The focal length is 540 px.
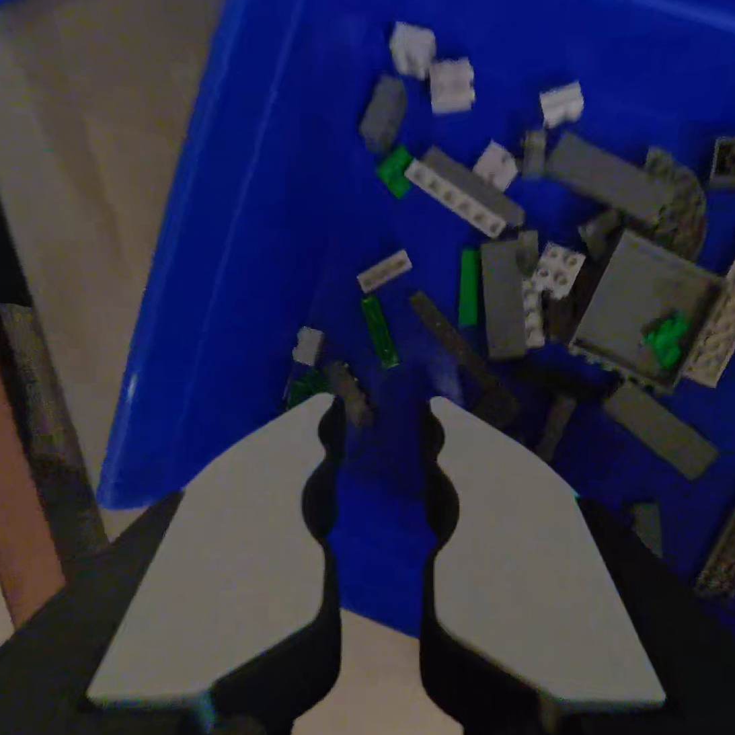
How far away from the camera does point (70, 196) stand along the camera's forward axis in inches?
11.11

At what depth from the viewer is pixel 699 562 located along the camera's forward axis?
217 millimetres

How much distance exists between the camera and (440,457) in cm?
10.0

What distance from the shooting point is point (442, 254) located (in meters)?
0.247

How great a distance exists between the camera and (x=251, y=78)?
0.172 meters

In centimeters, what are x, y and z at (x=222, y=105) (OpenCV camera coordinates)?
(-3.9, -7.0, 16.3)

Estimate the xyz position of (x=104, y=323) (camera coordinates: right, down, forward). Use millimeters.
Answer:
(-128, -17, 276)

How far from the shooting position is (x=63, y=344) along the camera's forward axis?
0.917ft

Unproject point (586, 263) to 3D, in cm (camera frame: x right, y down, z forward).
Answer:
(9.3, -4.1, 23.3)

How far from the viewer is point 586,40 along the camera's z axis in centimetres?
21.4

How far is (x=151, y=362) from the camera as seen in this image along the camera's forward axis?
0.163 meters

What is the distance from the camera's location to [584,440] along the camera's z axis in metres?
0.229
